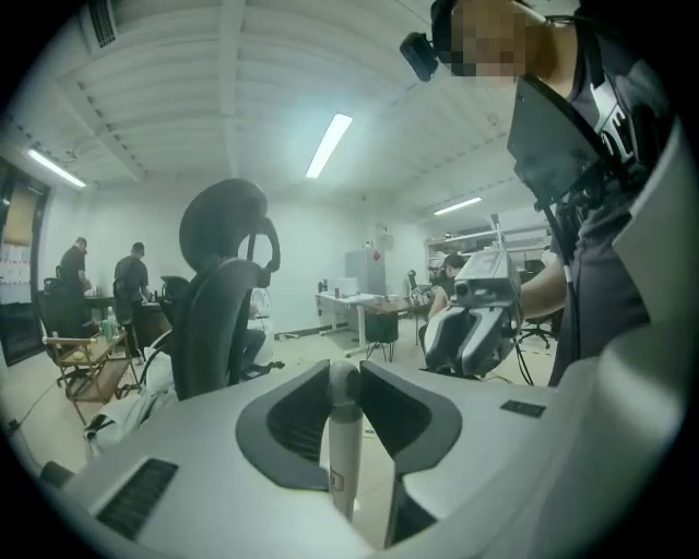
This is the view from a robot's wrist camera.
Prompt: Tell me the distance between the surface at (379, 225) and the surface at (320, 177).
Response: Around 1.56 meters.

Prompt: Let me know whether the surface at (450, 293) is farther from the camera than 2 meters. Answer yes or no.
Response: no

Prompt: Given the surface at (378, 126) and the surface at (320, 177), return the one farther from the camera.
Response: The surface at (320, 177) is the farther one.

Prompt: Of the surface at (398, 175) and the surface at (379, 225), which has the smaller depth?
Response: The surface at (398, 175) sits closer.

Prompt: So how far away from us is the surface at (316, 357) in this picture?
Response: The camera is 2.03 meters from the surface at (316, 357).

Prompt: Has the surface at (380, 282) got more than 2.2 meters of space between it and the camera? Answer yes or no.
Response: yes

Prompt: Report the point-to-point distance between the surface at (380, 282) and the surface at (378, 126).
Response: About 2.38 meters, straight-line.

